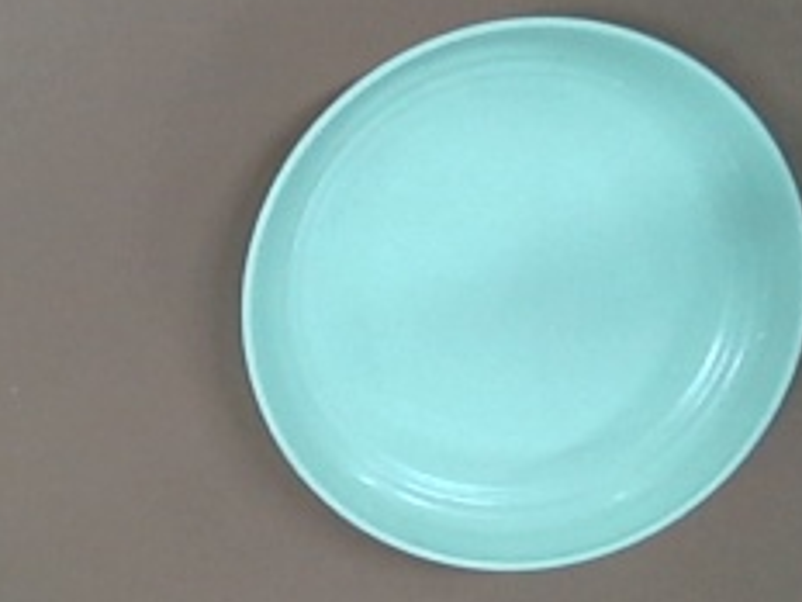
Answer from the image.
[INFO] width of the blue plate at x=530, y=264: 19.7cm
